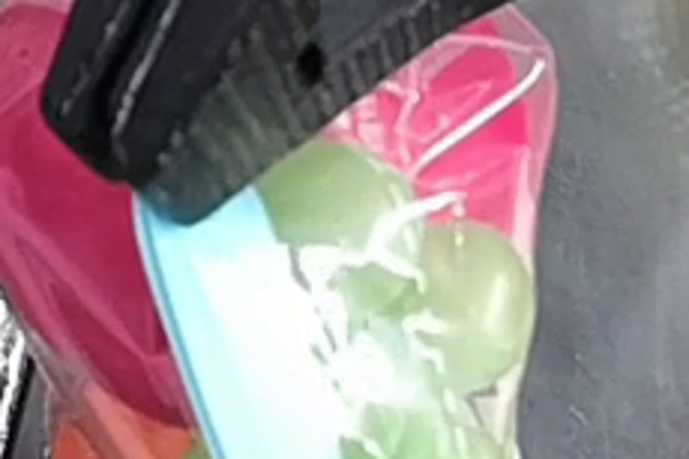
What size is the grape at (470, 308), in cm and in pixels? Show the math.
Actual span ≈ 1.7 cm
Edges: (448, 385), (494, 232)
Apparent span = √((494 - 448)² + (385 - 232)²) = 160 px
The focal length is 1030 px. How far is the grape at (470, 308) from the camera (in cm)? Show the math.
Depth = focal length · actual span / apparent span = 1030 · 1.7 / 160 = 10.9 cm
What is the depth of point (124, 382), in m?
0.103
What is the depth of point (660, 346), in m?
0.423
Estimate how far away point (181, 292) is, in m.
0.083
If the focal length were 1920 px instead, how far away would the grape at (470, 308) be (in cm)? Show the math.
Depth = focal length · actual span / apparent span = 1920 · 1.7 / 160 = 20.4 cm
